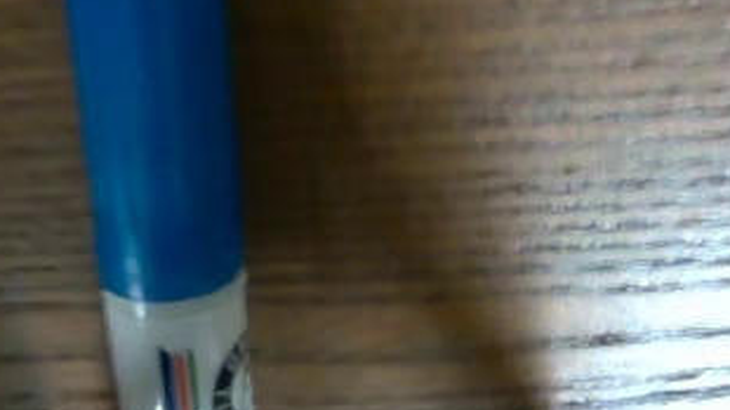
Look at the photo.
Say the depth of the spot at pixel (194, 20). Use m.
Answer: 0.070
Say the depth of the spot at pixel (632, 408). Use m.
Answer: 0.101
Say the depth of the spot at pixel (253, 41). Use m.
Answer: 0.081
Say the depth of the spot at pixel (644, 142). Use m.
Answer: 0.087
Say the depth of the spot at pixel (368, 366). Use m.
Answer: 0.098
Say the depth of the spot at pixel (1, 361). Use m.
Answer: 0.096
